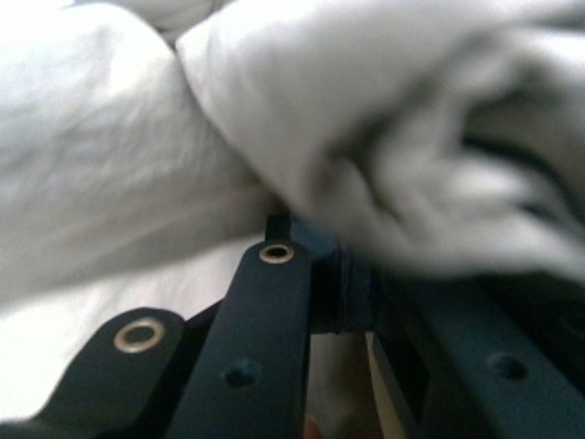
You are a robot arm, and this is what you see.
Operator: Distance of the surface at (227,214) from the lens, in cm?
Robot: approx. 13.4 cm
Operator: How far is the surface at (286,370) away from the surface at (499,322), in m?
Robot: approx. 0.035 m
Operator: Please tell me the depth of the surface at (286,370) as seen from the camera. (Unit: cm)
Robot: approx. 5.3 cm
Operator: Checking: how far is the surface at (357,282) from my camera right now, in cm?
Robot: approx. 9.6 cm
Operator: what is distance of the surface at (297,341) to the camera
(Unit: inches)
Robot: approx. 2.3 in
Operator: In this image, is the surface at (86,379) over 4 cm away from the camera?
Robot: yes
